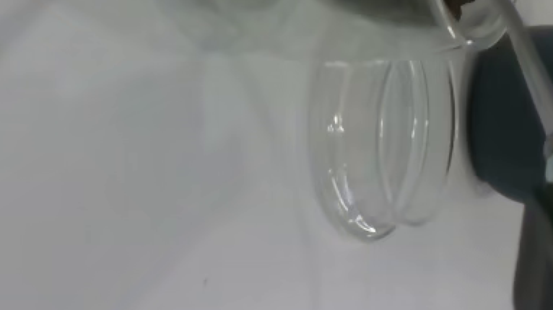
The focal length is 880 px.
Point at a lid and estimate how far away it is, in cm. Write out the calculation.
Location: (379, 116)
Endpoints: (379, 61), (384, 235)
Span in pixels = sqrt((384 - 379)^2 + (235 - 61)^2) = 174 px
Physical span: about 7.4 cm
Depth = focal length * physical span / span in pixels = 880 * 7.4 / 174 = 37.4 cm
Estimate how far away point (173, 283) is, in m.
0.258
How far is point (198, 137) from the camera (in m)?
0.267
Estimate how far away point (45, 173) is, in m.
0.216
